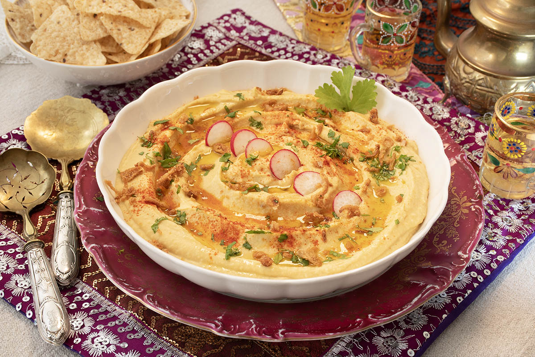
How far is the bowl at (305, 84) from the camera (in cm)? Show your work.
Edge pixels: (95, 178), (450, 178)
Physical size parallel to the image plane ≈ 25.6 cm
Size in the image = 450 - 95 = 355 px
Focal length ≈ 940 px
Depth = focal length * physical size / size in the image = 940 * 25.6 / 355 = 67.8 cm
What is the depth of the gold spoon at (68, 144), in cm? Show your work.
Edge pixels: (94, 104), (58, 283)
Physical size parallel to the image plane ≈ 13.8 cm
Size in the image = sqrt((94 - 58)^2 + (283 - 104)^2) = 183 px
Depth = focal length * physical size / size in the image = 940 * 13.8 / 183 = 70.9 cm
